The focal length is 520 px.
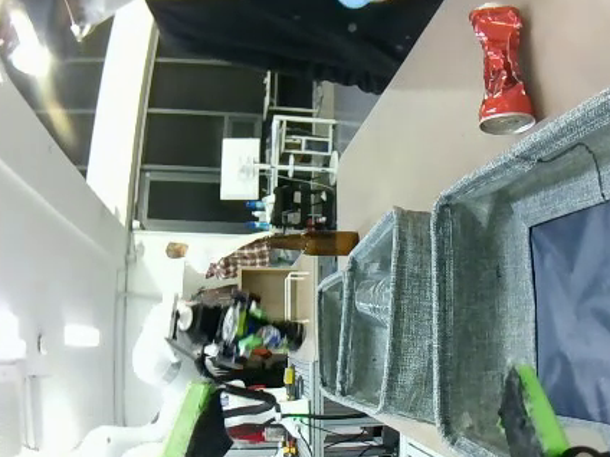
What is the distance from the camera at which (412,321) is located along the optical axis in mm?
490

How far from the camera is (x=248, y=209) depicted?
5618 millimetres

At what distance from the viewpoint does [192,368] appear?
925mm

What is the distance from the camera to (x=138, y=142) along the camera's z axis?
554.4 cm

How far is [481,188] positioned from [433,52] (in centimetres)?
36.3

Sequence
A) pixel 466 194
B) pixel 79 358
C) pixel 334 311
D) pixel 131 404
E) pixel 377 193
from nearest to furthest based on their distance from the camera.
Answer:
pixel 466 194 < pixel 377 193 < pixel 334 311 < pixel 79 358 < pixel 131 404

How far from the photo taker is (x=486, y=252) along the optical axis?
0.46 m

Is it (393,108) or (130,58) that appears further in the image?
(130,58)

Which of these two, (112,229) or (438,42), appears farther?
(112,229)

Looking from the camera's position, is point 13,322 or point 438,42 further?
point 13,322

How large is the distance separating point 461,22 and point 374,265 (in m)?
0.37

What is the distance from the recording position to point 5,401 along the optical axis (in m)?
2.62

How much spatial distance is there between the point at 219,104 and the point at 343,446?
171.55 inches

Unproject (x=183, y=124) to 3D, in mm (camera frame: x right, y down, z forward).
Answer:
(-1365, -1162, 5673)

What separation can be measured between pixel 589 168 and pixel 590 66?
8.7 cm

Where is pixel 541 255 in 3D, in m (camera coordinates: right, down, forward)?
(0.197, 0.022, 0.406)

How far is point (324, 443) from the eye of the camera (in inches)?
89.00

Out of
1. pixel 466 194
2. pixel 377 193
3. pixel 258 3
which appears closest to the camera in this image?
pixel 466 194

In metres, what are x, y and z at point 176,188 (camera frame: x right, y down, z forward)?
(-1.402, -0.432, 5.570)

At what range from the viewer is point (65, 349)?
11.836 ft

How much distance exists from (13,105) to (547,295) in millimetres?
3291

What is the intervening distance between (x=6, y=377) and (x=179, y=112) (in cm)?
370.8

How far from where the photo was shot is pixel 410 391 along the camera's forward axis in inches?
18.80
